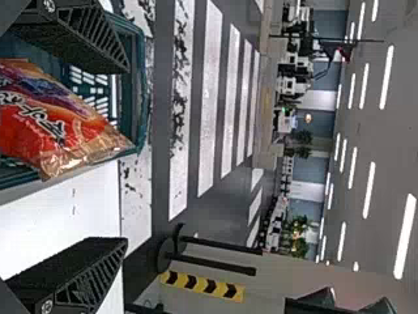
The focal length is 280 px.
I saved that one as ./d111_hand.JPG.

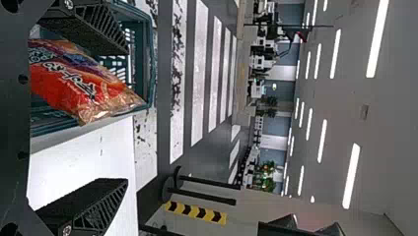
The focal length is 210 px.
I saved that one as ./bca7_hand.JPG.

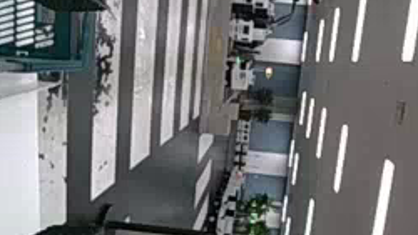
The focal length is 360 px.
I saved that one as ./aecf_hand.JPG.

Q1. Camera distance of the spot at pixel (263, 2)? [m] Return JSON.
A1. {"estimate_m": 9.47}

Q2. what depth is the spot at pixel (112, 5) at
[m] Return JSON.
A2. {"estimate_m": 2.63}

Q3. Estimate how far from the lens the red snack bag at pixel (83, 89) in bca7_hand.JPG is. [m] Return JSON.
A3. {"estimate_m": 0.30}

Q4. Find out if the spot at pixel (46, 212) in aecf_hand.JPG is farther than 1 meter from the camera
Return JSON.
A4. {"estimate": true}

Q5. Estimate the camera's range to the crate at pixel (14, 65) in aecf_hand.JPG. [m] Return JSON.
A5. {"estimate_m": 0.36}

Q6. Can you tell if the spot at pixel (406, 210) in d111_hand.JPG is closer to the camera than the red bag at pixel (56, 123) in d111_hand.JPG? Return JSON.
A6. {"estimate": false}

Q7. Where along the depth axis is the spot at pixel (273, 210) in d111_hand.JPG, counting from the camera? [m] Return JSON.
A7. {"estimate_m": 10.83}

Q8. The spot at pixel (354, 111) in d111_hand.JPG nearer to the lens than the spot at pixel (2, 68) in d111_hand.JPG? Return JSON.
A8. {"estimate": false}

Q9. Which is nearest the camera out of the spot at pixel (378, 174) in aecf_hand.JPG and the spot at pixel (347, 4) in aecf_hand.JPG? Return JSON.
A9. {"estimate": "spot at pixel (378, 174) in aecf_hand.JPG"}

